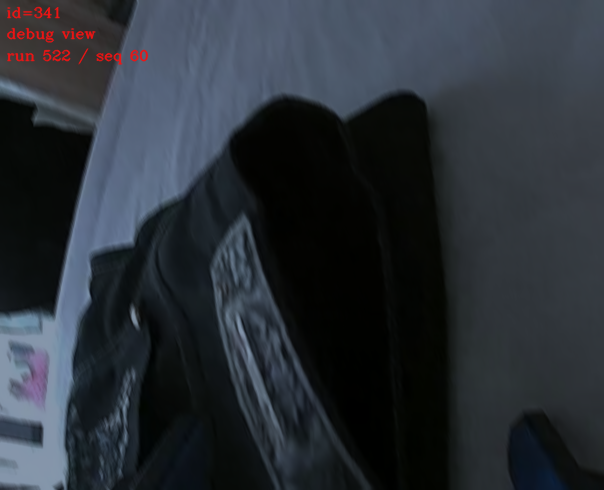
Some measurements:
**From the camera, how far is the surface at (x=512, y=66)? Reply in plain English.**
Around 16 centimetres.

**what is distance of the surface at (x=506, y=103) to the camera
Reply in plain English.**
It's 16 centimetres away.

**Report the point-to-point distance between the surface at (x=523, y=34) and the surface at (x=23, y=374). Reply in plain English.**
Around 251 centimetres.

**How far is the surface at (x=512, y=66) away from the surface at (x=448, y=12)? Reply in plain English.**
Around 5 centimetres.

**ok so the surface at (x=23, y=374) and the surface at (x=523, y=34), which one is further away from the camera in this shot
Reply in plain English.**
The surface at (x=23, y=374), by depth.

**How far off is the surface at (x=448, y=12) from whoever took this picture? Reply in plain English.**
That's 20 centimetres.

